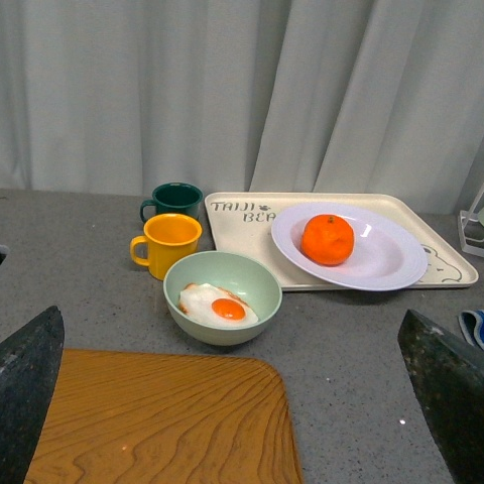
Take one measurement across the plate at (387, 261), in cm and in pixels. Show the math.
Actual size ≈ 22.4 cm
Edge pixels: (273, 221), (424, 271)
Size in the image = √((424 - 273)² + (271 - 221)²) = 159 px
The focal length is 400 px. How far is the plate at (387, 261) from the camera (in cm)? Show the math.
Depth = focal length × actual size / size in the image = 400 × 22.4 / 159 = 56.4 cm
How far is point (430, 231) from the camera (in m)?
0.68
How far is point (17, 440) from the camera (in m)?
0.08
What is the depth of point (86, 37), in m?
0.60
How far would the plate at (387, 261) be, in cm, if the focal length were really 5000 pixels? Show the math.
Depth = focal length × actual size / size in the image = 5000 × 22.4 / 159 = 704.4 cm
